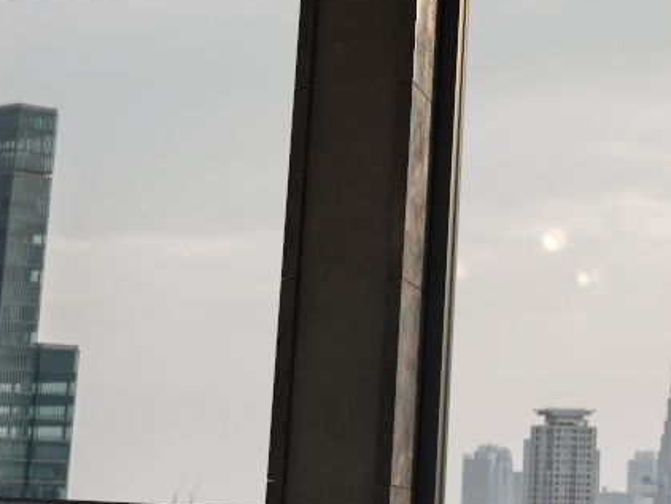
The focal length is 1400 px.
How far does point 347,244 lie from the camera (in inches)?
165

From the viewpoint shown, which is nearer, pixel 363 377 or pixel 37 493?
pixel 363 377

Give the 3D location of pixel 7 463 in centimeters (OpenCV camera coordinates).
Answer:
(-110, 71, 474)

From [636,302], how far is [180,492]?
1.57m

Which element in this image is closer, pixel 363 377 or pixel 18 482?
pixel 363 377

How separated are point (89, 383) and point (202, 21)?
50.8 inches

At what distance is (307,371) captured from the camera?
4152mm

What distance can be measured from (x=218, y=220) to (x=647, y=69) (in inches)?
57.7

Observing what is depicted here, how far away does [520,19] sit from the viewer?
176 inches

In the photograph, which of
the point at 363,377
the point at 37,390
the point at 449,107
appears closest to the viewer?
the point at 363,377

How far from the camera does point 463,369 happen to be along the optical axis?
14.0ft

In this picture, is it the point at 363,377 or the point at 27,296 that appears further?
the point at 27,296

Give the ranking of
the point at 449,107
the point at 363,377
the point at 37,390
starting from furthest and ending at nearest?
the point at 37,390 → the point at 449,107 → the point at 363,377

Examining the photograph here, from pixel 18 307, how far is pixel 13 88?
0.80m

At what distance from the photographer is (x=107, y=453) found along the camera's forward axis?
4.62 m

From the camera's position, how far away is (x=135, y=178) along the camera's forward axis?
481 cm

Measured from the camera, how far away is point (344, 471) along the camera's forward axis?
4044mm

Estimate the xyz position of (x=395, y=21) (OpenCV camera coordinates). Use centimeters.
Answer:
(18, -70, 431)

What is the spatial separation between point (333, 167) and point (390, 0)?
0.54 meters

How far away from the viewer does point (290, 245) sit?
423 centimetres

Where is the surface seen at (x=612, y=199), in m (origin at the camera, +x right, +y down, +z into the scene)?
(0.84, -0.16, 4.23)

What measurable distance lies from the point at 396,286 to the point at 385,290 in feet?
0.17

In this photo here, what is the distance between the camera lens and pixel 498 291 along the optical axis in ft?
14.1
